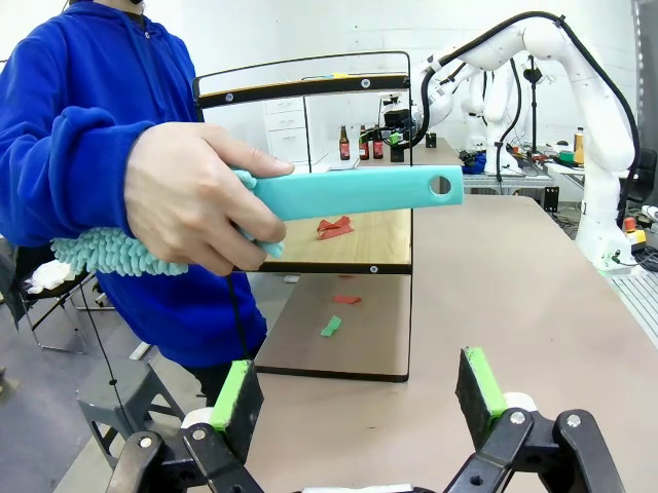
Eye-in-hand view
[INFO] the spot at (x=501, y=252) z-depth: 72.3 centimetres
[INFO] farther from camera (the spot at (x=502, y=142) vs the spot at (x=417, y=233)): the spot at (x=502, y=142)
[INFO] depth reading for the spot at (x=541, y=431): 8.5 centimetres
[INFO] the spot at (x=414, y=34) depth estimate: 294.6 centimetres
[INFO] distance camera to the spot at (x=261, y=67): 31.3 centimetres
